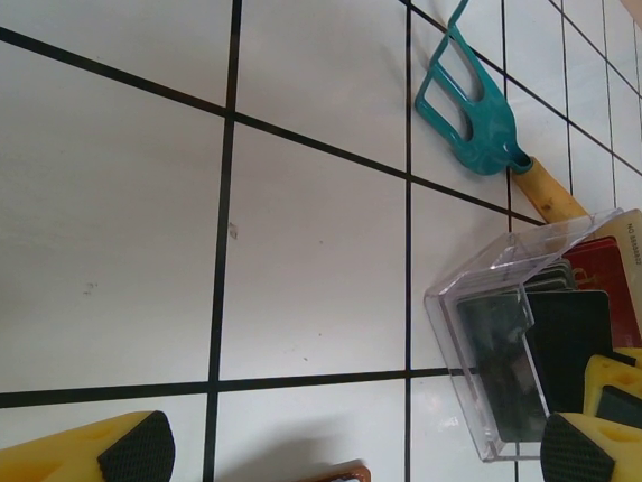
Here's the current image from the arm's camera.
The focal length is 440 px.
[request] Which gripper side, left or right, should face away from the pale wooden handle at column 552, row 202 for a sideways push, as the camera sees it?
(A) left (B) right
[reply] A
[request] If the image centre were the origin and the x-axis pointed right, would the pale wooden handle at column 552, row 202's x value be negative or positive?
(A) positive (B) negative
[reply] A
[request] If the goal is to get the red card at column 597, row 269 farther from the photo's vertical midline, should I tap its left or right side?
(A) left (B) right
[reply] A
